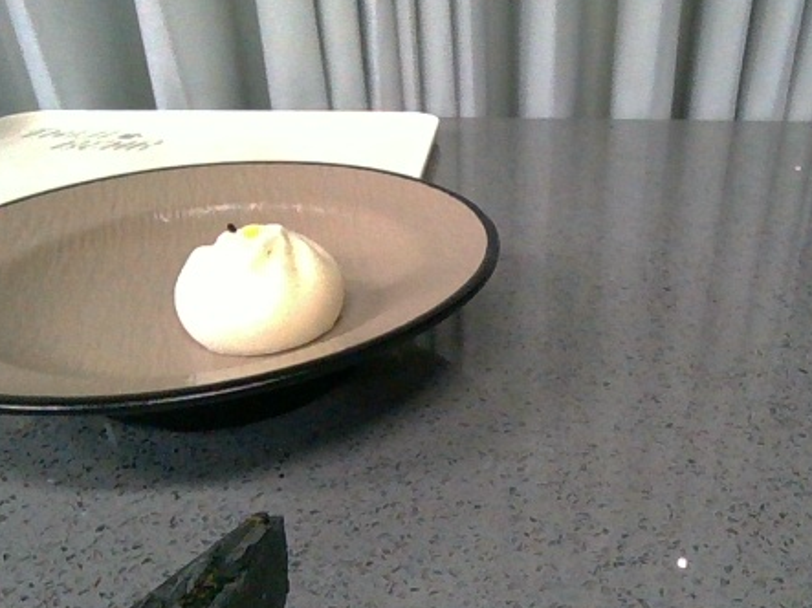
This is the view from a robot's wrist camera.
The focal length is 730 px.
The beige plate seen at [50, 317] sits 26.4 centimeters from the gripper's fingertips.
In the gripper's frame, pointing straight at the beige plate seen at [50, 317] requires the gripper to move down.
